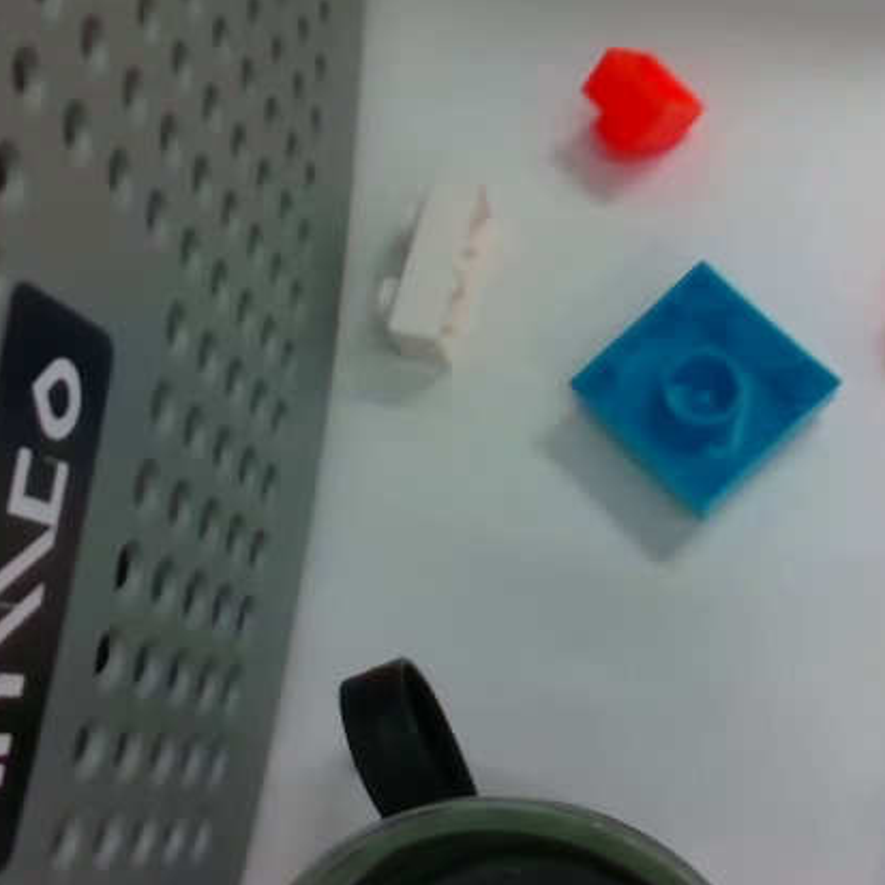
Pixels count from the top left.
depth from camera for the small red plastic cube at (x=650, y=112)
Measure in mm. 233mm
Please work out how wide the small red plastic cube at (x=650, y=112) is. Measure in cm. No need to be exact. 2cm
